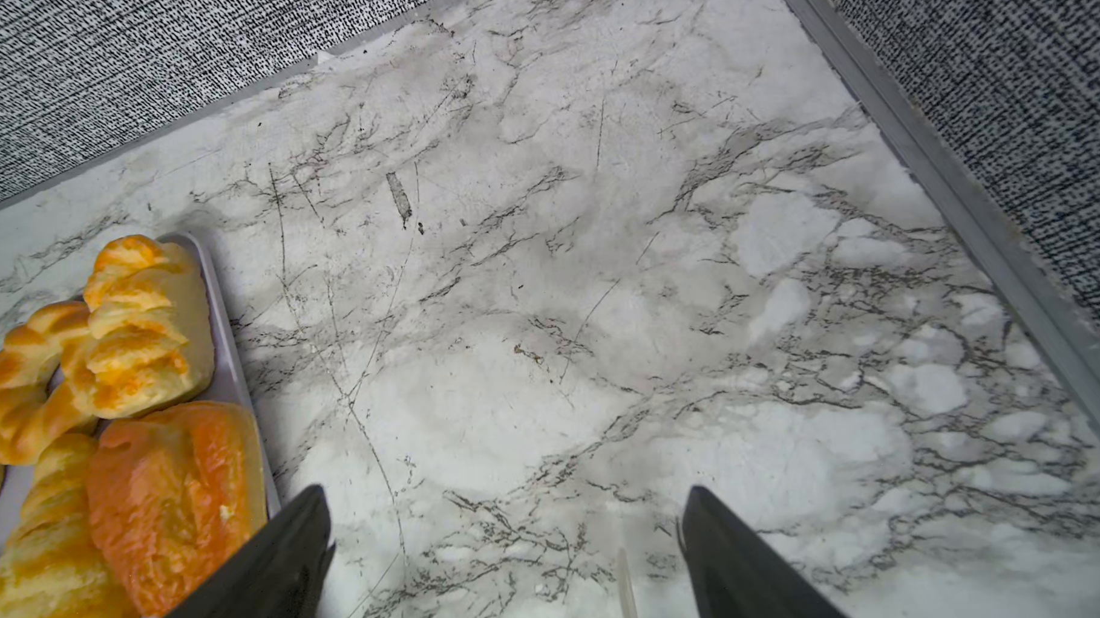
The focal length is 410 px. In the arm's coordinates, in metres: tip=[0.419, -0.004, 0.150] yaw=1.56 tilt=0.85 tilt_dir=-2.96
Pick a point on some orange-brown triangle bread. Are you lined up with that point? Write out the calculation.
Orange-brown triangle bread: pixel (177, 474)
Where the gripper would land, going straight down: (557, 473)
Error right in the image ≈ -0.195 m
Error up in the image ≈ 0.001 m
Image right, in the arm's axes = (cos(yaw), sin(yaw)) = (cos(1.56), sin(1.56)) = (0.011, 1.000)
Image up, in the arm's axes = (-sin(yaw), cos(yaw)) = (-1.000, 0.011)
Move = error right × image right + error up × image up = -0.195 × (0.011, 1.000) + 0.001 × (-1.000, 0.011) = (-0.003, -0.195) m
Target = tip + move = (0.419, -0.004) + (-0.003, -0.195) = (0.416, -0.199) m
Length of the move = √((-0.003)² + (-0.195)²) = 0.195 m
Lined up (within 0.02 m)? 0.195 ≥ 0.02, so no
